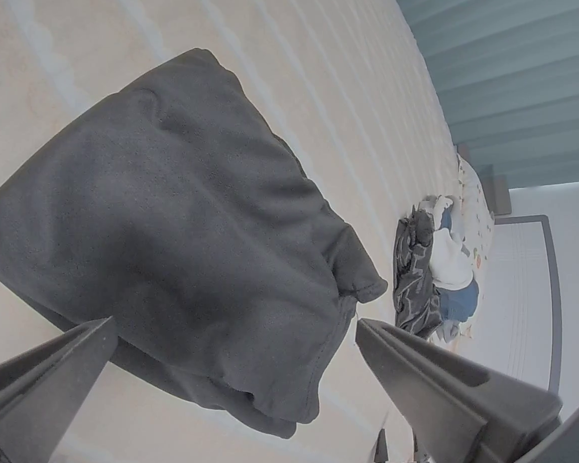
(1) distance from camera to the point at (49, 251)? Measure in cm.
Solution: 9.3 cm
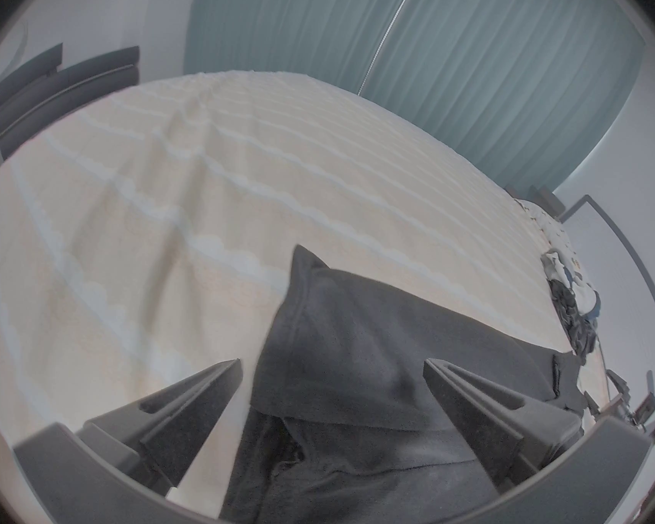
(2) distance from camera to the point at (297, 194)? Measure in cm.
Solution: 18.5 cm
